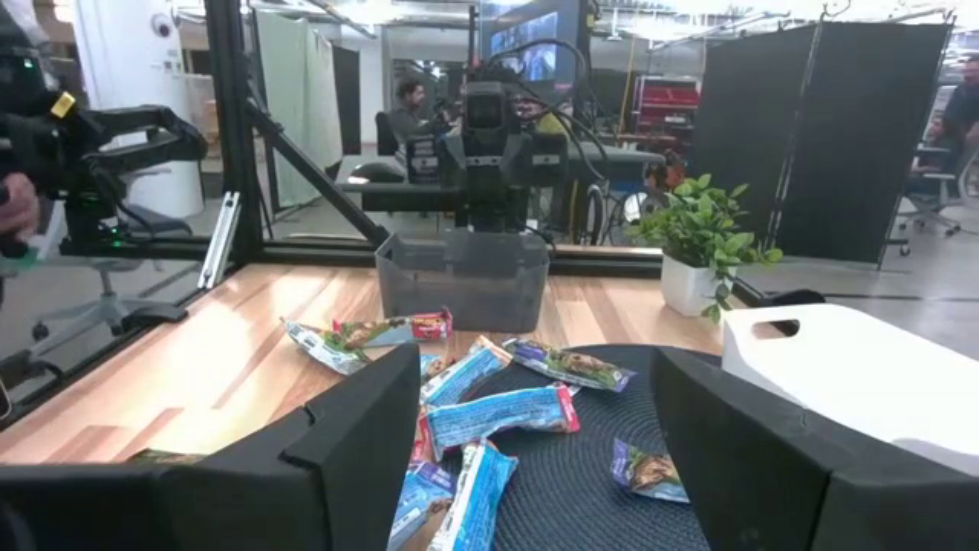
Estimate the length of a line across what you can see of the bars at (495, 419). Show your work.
Real size ≈ 11.9 cm
Edges: (428, 432), (573, 405)
Apparent size = √((573 - 428)² + (432 - 405)²) = 147 px
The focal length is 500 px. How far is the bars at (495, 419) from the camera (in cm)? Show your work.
Depth = focal length · real size / apparent size = 500 · 11.9 / 147 = 40.5 cm
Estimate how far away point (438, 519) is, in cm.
30.8
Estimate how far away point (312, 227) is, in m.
0.81
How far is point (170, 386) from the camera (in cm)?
43.2
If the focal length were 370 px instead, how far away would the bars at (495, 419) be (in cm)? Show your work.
Depth = focal length · real size / apparent size = 370 · 11.9 / 147 = 30.0 cm
